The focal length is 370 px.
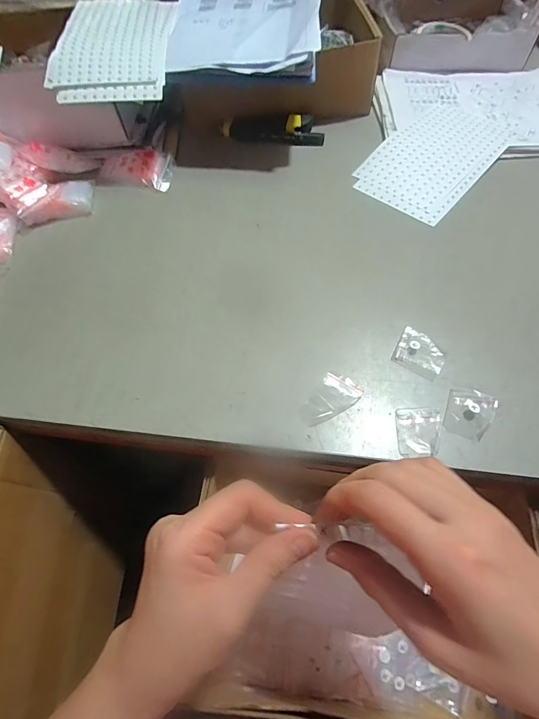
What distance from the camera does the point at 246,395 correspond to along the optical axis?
34.4cm

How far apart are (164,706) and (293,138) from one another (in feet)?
2.065

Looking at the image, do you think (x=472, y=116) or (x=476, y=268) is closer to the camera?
(x=476, y=268)

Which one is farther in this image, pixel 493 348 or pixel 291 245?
pixel 291 245

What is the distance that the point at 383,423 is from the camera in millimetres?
330

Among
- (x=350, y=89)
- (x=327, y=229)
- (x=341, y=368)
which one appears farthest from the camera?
(x=350, y=89)

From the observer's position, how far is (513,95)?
0.589 metres

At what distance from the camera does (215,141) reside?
563mm

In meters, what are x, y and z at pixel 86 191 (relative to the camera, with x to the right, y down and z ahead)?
(-0.245, -0.224, 0.496)

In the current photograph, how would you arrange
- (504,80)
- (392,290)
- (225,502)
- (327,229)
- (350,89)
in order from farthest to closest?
(504,80) > (350,89) > (327,229) > (392,290) > (225,502)

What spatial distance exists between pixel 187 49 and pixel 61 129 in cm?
20.6

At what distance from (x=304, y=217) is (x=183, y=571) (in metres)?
0.418

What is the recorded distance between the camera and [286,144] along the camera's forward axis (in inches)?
21.66

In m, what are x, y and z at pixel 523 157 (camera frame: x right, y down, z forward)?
(0.353, -0.281, 0.514)

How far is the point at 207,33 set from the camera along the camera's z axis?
498 millimetres

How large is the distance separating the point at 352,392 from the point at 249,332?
0.397 feet

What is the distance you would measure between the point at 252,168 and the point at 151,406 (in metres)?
0.391

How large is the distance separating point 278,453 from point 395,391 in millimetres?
125

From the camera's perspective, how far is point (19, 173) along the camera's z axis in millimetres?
480

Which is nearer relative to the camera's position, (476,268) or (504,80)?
(476,268)

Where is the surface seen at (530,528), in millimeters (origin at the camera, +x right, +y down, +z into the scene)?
(228, 148, 321)

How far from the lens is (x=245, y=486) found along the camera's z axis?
0.222 m

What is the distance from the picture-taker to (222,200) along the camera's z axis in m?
0.489
